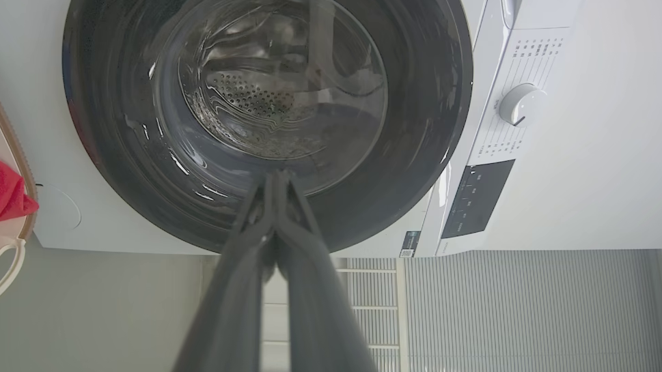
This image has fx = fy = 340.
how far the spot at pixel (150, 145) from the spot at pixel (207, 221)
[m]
0.139 meters
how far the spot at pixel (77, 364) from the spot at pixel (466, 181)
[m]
0.918 meters
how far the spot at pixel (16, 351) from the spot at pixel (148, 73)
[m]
0.592 meters
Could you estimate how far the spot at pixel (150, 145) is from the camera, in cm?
42.4 centimeters from the camera.
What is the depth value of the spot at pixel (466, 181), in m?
It's about 0.545 meters away.
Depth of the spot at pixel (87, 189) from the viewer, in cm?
Its depth is about 49.8 centimeters.
